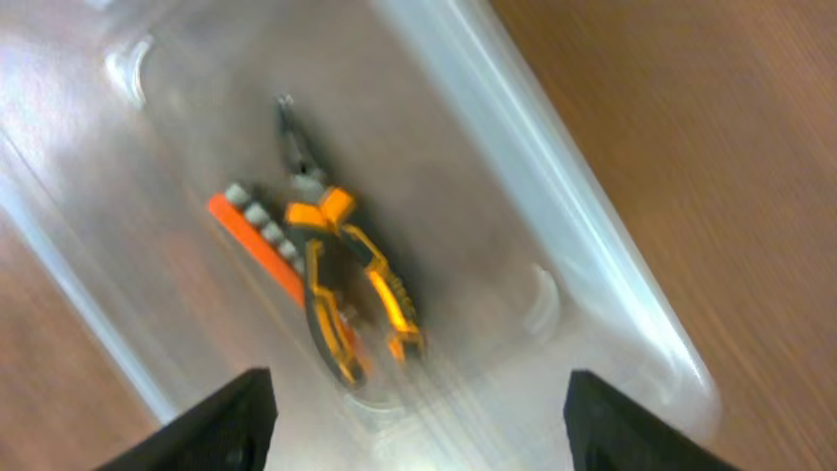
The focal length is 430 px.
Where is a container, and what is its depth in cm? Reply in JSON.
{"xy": [402, 72], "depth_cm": 24.8}
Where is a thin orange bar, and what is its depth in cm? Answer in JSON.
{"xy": [222, 209], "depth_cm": 24.6}
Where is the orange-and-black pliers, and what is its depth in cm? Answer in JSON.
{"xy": [292, 244], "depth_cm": 23.9}
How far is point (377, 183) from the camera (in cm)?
25.3
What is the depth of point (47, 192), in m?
0.268
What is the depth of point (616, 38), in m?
0.236
